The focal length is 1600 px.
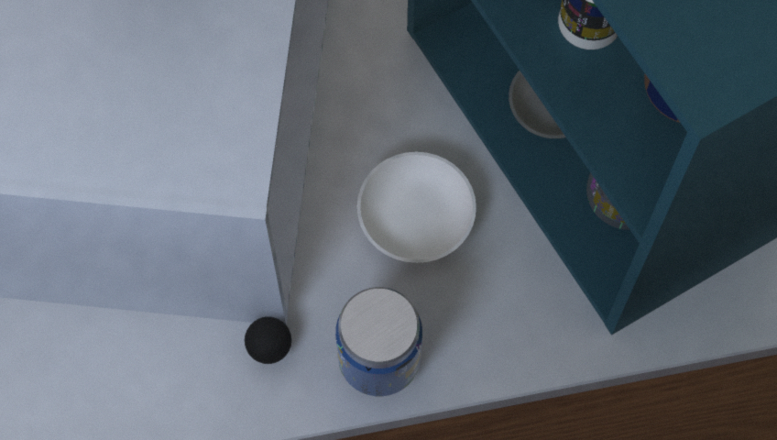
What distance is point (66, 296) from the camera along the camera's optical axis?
136.0cm

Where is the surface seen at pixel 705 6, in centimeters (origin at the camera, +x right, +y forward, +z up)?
(20.1, 101.6, 13.5)

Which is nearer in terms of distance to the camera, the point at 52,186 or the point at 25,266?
the point at 52,186

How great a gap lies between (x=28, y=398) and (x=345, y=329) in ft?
0.94

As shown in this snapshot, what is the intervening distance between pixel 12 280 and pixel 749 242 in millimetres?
618

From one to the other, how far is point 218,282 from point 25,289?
185 millimetres

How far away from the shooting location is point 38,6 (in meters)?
1.20

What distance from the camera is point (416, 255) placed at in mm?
1385

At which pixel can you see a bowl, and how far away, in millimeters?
(416, 207), 1408 millimeters

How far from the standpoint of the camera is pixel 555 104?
1.21 metres

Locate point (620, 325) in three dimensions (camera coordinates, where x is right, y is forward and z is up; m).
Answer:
(0.197, 1.357, -0.090)

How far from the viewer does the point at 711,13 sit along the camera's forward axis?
3.328ft

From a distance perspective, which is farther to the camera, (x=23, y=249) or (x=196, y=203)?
(x=23, y=249)

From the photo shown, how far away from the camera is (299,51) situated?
145.7 centimetres

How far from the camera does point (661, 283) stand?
4.256 feet

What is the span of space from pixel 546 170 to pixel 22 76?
0.48 m

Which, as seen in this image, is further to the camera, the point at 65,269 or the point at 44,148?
the point at 65,269

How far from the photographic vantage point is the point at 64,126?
3.809 ft
